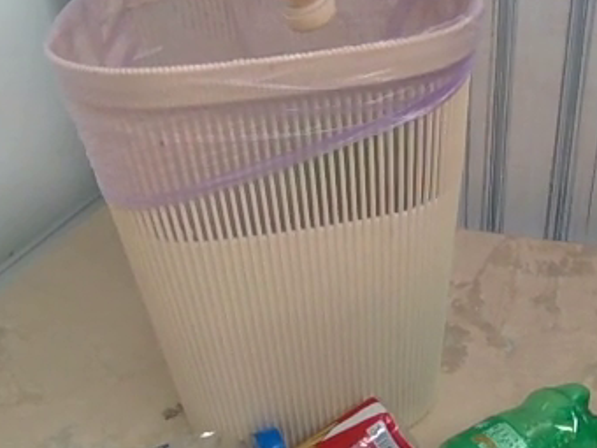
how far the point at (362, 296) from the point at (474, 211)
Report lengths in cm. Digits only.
41

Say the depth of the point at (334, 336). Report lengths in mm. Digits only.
444

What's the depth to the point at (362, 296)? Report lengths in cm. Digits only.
43

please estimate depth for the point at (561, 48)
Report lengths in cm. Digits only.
67

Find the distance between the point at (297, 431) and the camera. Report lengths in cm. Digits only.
48

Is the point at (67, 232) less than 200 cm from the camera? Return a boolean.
True

